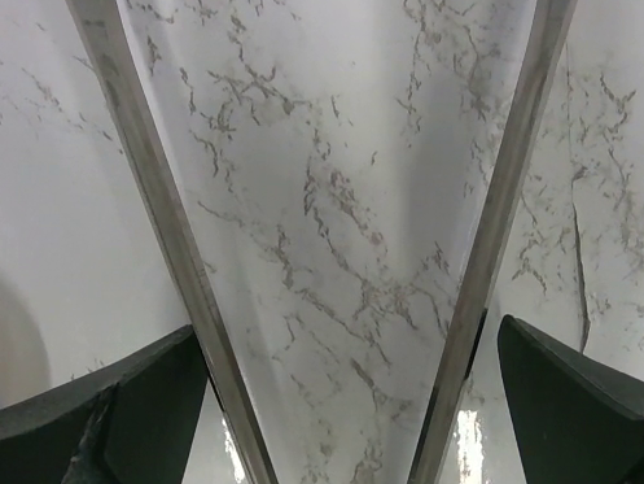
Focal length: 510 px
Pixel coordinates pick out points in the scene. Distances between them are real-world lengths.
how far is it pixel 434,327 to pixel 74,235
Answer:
0.11 m
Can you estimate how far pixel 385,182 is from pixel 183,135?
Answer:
0.06 m
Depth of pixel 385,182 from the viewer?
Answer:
0.15 m
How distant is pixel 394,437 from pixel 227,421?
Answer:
0.05 m
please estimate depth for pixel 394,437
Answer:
0.16 m
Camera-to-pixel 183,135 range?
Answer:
0.15 m
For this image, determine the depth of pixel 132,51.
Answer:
0.15 m
